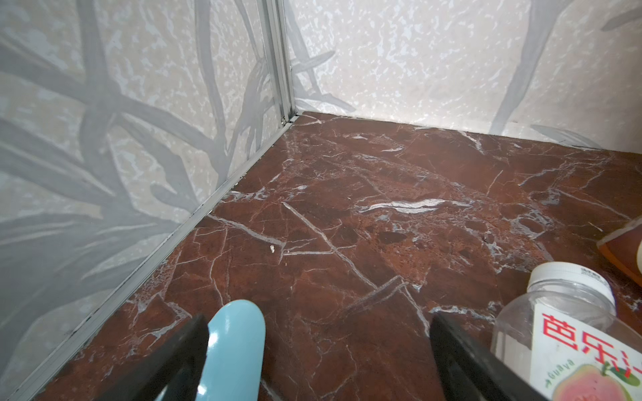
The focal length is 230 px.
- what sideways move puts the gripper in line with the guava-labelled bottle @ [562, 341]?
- My estimate is 13.2 cm right.
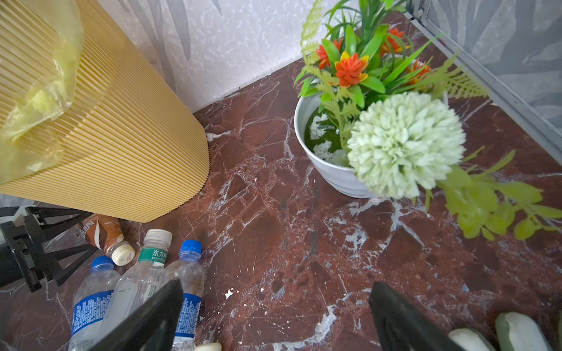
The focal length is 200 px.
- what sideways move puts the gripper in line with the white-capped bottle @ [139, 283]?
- My estimate is 18.9 cm left.
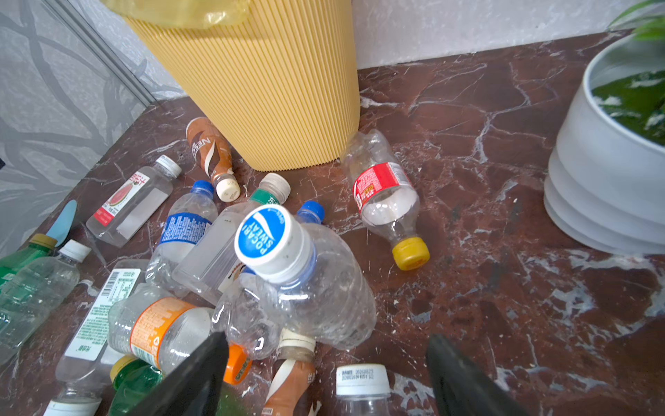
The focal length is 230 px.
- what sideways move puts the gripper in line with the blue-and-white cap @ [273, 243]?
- My estimate is 2.0 cm left.
